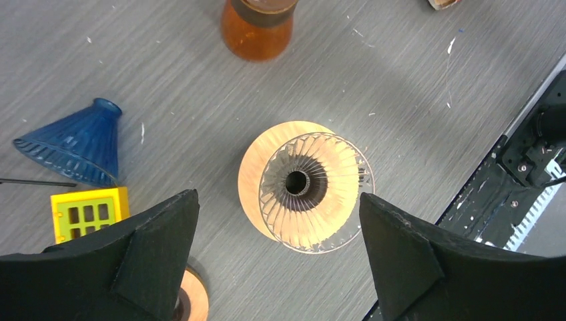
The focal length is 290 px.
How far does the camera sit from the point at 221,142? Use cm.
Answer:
35.9 centimeters
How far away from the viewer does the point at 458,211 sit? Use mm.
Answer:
420 millimeters
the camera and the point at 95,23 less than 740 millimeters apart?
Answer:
yes
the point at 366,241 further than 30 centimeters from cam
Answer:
no
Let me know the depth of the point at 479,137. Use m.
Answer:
0.430 meters
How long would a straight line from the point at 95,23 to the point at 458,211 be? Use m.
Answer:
0.540 meters
